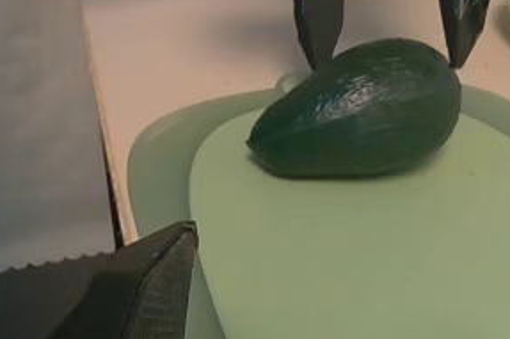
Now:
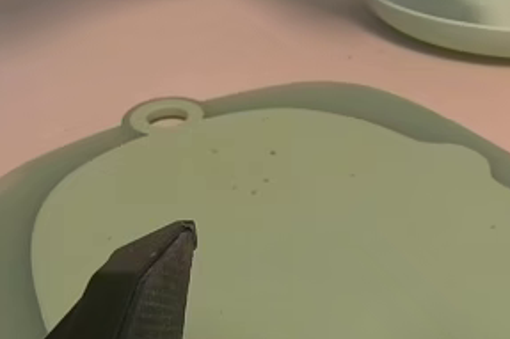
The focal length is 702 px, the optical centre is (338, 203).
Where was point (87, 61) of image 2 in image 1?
[251, 26]
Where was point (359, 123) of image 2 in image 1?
[486, 128]
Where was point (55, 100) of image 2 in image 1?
[220, 56]
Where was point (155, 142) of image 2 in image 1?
hidden
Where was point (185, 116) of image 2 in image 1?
hidden
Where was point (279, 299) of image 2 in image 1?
[392, 266]
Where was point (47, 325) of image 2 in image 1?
hidden
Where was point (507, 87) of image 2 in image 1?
out of view
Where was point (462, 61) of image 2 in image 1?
out of view
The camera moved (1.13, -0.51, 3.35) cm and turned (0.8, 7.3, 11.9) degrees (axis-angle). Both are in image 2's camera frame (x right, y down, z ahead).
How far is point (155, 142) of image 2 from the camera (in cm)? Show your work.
Match in image 1: hidden, so can't triangulate
Depth by eye ≈ 31.1 cm
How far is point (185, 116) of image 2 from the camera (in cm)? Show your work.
Match in image 1: hidden, so can't triangulate
Depth by eye ≈ 33.9 cm
